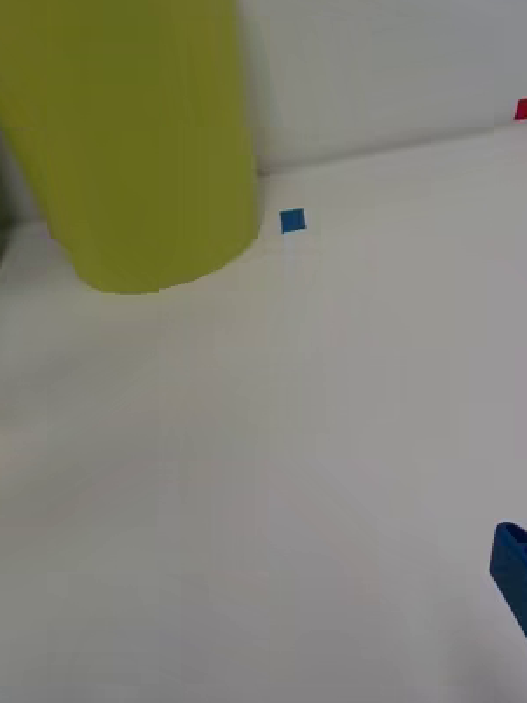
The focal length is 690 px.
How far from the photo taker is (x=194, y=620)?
0.923 feet

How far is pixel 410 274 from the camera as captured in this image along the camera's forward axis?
461 millimetres

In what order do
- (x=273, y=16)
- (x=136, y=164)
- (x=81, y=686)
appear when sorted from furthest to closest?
(x=273, y=16)
(x=136, y=164)
(x=81, y=686)

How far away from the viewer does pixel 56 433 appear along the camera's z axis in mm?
391

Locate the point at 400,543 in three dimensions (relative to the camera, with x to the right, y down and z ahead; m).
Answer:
(0.059, 0.083, 0.296)

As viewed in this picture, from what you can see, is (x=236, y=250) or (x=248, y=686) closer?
(x=248, y=686)

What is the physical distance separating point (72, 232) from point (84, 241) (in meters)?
0.011

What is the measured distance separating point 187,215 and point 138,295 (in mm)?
71

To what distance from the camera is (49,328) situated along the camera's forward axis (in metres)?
0.486

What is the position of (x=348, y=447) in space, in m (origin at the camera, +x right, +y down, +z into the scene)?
(0.042, 0.048, 0.345)

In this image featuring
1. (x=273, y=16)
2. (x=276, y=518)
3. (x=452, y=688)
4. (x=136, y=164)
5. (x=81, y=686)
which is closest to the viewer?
(x=452, y=688)

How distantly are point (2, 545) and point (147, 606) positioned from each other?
0.294 ft

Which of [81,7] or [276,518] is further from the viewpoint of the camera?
[81,7]

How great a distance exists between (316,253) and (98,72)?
0.196 meters

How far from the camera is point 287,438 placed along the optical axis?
0.358 metres

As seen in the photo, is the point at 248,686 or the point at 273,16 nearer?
the point at 248,686

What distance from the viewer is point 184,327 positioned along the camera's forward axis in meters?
0.458

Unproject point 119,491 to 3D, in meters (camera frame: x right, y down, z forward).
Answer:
(-0.074, 0.071, 0.347)

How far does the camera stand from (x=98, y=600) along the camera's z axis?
0.297 metres

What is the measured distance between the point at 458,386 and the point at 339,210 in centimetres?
23.4

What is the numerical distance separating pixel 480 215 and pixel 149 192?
0.243 m

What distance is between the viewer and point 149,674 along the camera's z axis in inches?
10.47

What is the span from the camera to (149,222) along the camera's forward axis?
1.533ft
